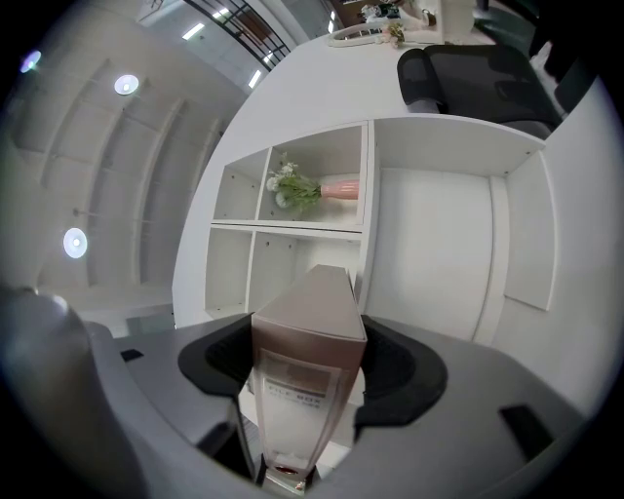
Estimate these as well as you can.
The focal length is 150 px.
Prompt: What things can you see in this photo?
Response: A box held in a gripper, white shelving, a pink vase with flowers, a black chair and ceiling lights are in view.

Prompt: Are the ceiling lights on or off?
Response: The ceiling lights are on.

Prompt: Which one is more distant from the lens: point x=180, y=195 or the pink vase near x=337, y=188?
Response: I'd go with point x=180, y=195.

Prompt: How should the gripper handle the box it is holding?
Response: Hold it by its sides with gentle, even pressure so that it isn't crushed.

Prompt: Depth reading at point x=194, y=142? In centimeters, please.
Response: Roughly 287.9 cm from the viewpoint.

